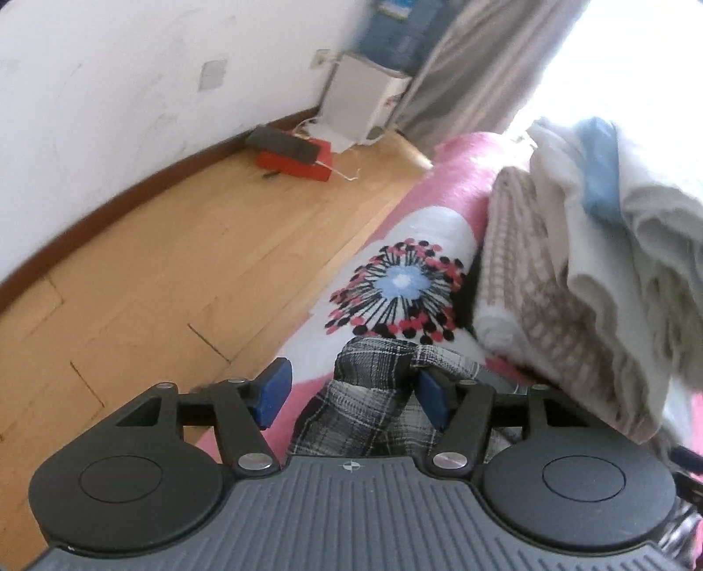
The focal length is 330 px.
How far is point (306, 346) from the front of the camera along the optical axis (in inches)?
9.45

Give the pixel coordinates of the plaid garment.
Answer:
[374, 409]

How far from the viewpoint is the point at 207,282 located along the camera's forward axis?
0.71m

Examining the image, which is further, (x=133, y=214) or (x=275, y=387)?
(x=133, y=214)

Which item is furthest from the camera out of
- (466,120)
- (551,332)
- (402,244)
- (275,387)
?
(466,120)

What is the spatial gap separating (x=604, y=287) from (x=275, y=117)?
1193mm

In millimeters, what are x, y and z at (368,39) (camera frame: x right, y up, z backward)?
(59, 982, -1020)

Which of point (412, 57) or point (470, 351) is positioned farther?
point (412, 57)

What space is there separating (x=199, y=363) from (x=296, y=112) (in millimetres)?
1010

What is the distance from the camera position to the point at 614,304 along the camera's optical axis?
5.02 inches

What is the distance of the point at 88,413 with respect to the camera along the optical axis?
0.45 metres

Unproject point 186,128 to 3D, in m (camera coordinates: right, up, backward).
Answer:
(-0.448, 0.432, -0.725)

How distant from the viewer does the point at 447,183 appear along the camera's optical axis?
0.40m

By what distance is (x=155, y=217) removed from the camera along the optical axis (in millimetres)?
744

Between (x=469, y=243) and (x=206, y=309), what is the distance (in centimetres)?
58.2

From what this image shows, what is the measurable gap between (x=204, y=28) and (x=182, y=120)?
255 millimetres

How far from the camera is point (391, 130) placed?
1.41 metres

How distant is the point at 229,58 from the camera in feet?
2.17
